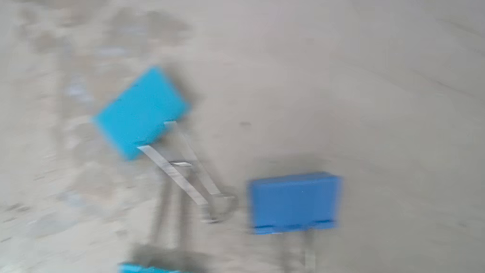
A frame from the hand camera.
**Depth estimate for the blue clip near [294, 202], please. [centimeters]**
roughly 19.3 cm

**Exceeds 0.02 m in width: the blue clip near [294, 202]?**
yep

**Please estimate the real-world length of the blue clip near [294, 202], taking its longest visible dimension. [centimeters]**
roughly 5.2 cm

